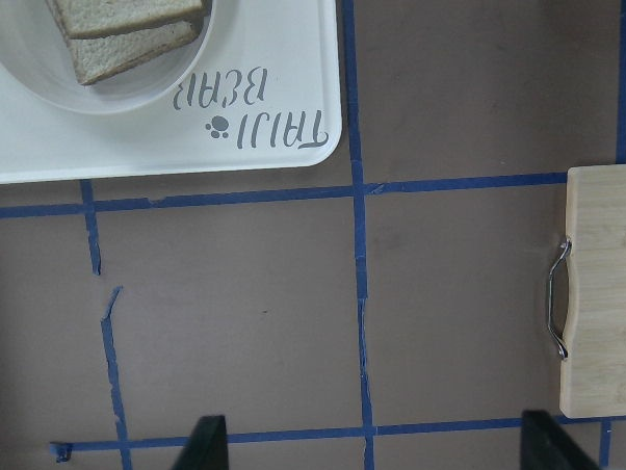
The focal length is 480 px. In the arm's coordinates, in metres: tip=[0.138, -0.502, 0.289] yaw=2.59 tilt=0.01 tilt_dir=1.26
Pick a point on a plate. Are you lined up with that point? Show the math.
Plate: at (33, 49)
Spot straight below the gripper: (347, 273)
Offset right in the image ~ -0.268 m
Offset up in the image ~ 0.205 m
Image right, in the arm's axes = (cos(yaw), sin(yaw)) = (cos(2.59), sin(2.59)) = (-0.852, 0.524)
Image up, in the arm's axes = (-sin(yaw), cos(yaw)) = (-0.524, -0.852)
Move = offset right * image right + offset up * image up = -0.268 * (-0.852, 0.524) + 0.205 * (-0.524, -0.852) = (0.121, -0.315) m
Goal = tip + move = (0.138, -0.502) + (0.121, -0.315) = (0.259, -0.817) m
Length of the move = sqrt(0.121**2 + (-0.315)**2) = 0.337 m
Lined up (within 0.02 m)? 0.337 >= 0.02, so no
